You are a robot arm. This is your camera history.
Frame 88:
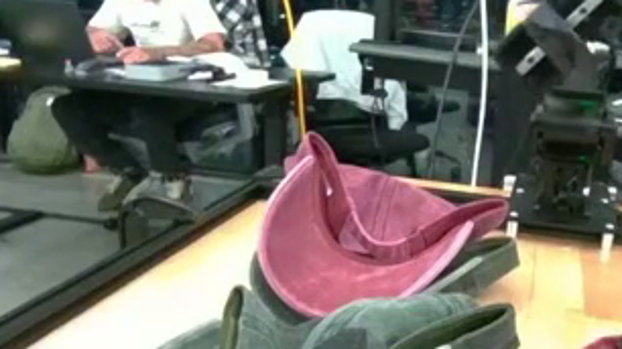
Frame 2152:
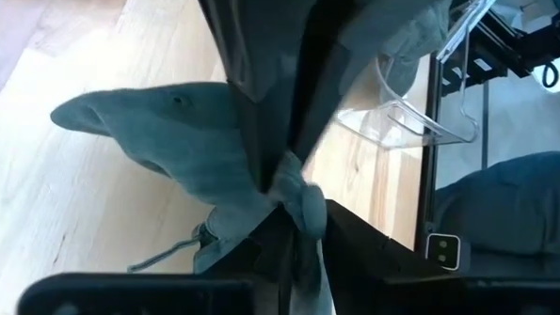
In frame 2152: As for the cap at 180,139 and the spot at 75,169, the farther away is the spot at 75,169.
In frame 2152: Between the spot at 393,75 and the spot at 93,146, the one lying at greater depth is the spot at 393,75.
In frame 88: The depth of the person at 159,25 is 9.6 feet.
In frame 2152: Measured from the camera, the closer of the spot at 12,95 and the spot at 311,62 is the spot at 311,62.
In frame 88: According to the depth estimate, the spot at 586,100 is 2.2 feet from the camera.
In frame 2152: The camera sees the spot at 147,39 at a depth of 1.0 feet.
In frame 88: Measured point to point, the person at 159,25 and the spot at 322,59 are 2.2 feet apart.
